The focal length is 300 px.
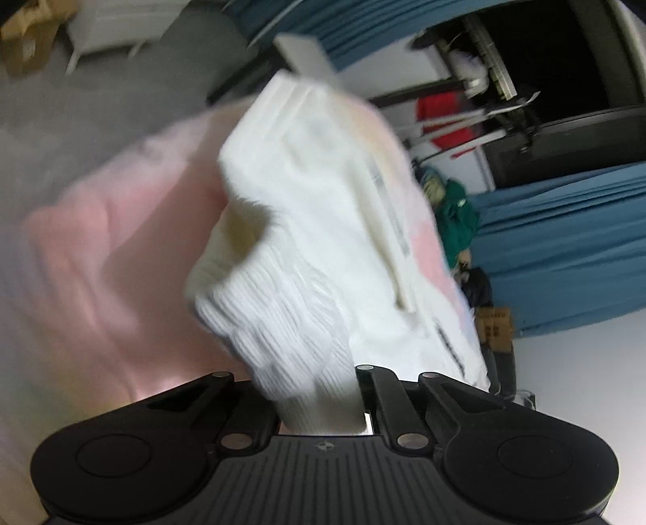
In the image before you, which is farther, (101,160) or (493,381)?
(493,381)

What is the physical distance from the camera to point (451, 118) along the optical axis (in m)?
0.99

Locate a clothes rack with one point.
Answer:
(459, 126)

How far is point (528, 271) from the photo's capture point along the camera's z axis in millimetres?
1767

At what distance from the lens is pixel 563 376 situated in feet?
5.46

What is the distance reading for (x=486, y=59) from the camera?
1.44 meters

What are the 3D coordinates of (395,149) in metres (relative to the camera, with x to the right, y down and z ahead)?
(0.142, -0.269, 0.560)

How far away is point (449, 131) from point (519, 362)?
73.57 inches

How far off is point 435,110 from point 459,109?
113 mm

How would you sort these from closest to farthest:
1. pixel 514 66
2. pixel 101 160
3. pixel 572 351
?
1. pixel 101 160
2. pixel 514 66
3. pixel 572 351

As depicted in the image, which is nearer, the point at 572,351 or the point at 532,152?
the point at 532,152

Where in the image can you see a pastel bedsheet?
[101, 259]

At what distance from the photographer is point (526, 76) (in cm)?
122.4

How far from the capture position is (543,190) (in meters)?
1.41

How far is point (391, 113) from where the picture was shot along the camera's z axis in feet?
4.73

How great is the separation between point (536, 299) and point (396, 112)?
1.65 meters

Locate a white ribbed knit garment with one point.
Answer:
[307,250]

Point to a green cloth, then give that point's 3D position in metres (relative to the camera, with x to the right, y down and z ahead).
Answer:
(456, 218), at (0.672, -0.328, 1.428)

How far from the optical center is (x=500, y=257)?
1.81 m

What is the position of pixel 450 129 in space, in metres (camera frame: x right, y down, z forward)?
(0.554, -0.681, 1.140)

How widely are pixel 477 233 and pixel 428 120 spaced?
97.7cm
